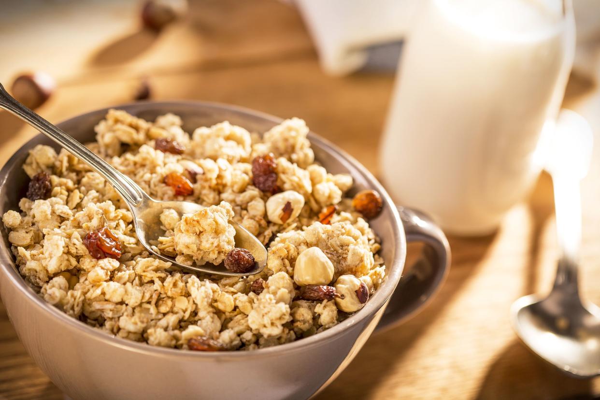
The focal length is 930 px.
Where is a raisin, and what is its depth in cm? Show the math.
Position in the image: (319, 292)
Endpoints: (300, 292), (342, 297)
Span in the image = √((342 − 300)² + (297 − 292)²) = 42 px
Physical span ≈ 1.3 cm
Distance = focal length × physical span / span in the image = 930 × 1.3 / 42 = 28.8 cm
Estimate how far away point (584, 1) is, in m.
0.54
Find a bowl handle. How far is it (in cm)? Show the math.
Position in the image: (421, 269)
Endpoints: (398, 323), (431, 219)
Span in the image = √((431 − 398)² + (323 − 219)²) = 109 px
Physical span ≈ 4.0 cm
Distance = focal length × physical span / span in the image = 930 × 4.0 / 109 = 34.1 cm
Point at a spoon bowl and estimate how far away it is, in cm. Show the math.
Position in the image: (155, 231)
Endpoints: (133, 214), (265, 262)
Span in the image = √((265 − 133)² + (262 − 214)²) = 140 px
Physical span ≈ 4.7 cm
Distance = focal length × physical span / span in the image = 930 × 4.7 / 140 = 31.2 cm
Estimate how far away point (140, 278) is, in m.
0.29
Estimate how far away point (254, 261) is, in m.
0.30
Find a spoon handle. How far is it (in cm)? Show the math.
Position in the image: (568, 229)
Endpoints: (567, 175), (572, 290)
Span in the image = √((572 − 567)² + (290 − 175)²) = 115 px
Physical span ≈ 5.0 cm
Distance = focal length × physical span / span in the image = 930 × 5.0 / 115 = 40.4 cm
